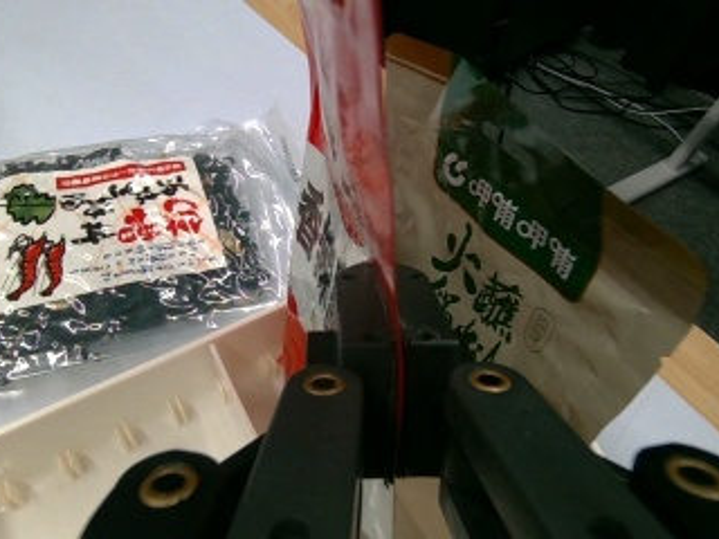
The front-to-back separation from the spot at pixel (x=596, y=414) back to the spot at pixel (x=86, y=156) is 17.2 cm.
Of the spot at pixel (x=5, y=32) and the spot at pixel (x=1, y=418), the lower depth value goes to the spot at pixel (x=1, y=418).
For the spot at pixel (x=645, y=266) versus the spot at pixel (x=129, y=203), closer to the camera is the spot at pixel (x=645, y=266).
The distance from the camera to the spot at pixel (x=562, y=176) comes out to 13.3 cm.
